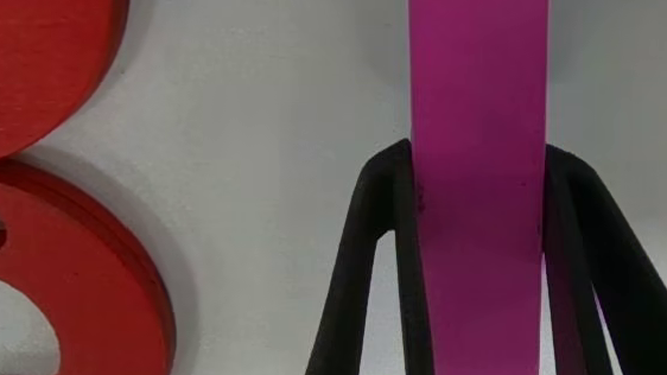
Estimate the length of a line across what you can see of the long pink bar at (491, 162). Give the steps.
Actual span ≈ 1.9 cm
Opposite edges: (414, 162), (544, 162)
Span in pixels = 544 - 414 = 130 px
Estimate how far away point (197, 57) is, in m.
0.130
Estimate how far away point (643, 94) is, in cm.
13.3
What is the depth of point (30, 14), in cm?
11.9
